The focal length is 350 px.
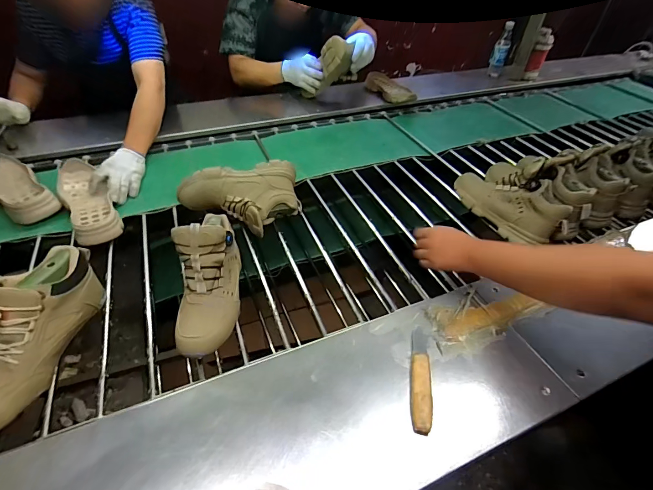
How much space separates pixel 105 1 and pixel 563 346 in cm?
139.1

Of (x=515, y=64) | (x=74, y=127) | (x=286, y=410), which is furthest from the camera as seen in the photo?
(x=515, y=64)

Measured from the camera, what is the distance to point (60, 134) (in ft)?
3.74

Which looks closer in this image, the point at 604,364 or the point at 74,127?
the point at 604,364

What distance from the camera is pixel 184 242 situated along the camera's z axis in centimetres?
58.4

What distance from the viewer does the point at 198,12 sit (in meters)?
2.00

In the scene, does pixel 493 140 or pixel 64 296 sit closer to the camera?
pixel 64 296

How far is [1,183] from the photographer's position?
33.24 inches

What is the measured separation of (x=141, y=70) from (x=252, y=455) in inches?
41.62

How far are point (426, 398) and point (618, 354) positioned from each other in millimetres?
307

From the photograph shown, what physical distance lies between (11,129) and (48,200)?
1.392 feet

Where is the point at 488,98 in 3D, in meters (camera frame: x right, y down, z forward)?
(0.670, -0.604, 1.446)

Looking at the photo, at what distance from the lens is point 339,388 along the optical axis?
1.658ft

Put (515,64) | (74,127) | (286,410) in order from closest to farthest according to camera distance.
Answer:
(286,410) < (74,127) < (515,64)

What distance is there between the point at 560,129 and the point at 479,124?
28.1 centimetres

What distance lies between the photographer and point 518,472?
105.2 cm

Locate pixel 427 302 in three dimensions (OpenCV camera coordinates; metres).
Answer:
(0.184, 0.105, 0.639)

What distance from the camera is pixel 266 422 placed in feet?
1.53

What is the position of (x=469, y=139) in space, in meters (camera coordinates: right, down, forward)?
(0.478, -0.352, 1.172)

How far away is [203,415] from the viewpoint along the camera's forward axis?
0.47 metres

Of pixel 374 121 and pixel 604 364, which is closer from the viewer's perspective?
pixel 604 364

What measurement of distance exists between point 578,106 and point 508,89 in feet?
0.89

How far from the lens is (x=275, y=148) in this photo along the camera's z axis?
1.10 metres
